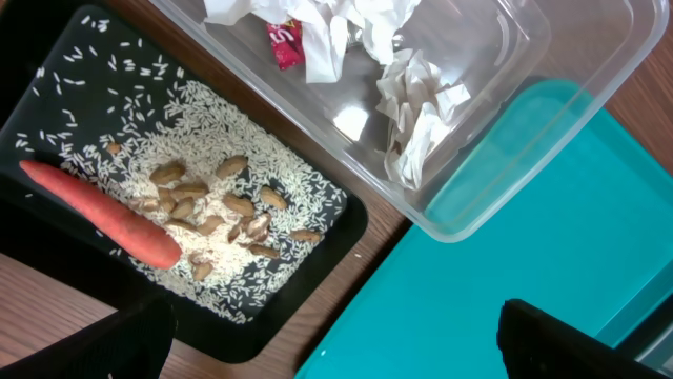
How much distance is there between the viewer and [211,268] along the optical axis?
11.92 inches

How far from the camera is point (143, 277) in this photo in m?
0.299

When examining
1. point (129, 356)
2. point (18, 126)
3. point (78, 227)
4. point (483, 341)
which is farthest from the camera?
point (483, 341)

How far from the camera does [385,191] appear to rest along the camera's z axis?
20.6 cm

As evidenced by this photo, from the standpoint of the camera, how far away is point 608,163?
0.332 metres

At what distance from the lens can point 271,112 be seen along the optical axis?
27.8cm

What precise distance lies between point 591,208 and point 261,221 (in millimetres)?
329

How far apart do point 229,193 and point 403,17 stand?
0.186 m

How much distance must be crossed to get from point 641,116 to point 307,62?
0.325m

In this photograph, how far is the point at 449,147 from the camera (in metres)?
0.297

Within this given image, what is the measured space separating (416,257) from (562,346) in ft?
0.881

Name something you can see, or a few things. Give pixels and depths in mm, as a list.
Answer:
- red wrapper [284,42]: 227 mm

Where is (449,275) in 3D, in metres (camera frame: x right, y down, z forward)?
(0.113, 0.086, 0.346)

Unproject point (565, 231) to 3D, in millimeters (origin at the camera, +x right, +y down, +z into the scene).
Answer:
(234, 42, 349)

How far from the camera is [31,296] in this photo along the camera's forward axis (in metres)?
0.294

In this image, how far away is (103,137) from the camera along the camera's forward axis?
10.27 inches

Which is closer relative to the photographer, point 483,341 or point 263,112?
point 263,112

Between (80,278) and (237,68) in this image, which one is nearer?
(237,68)
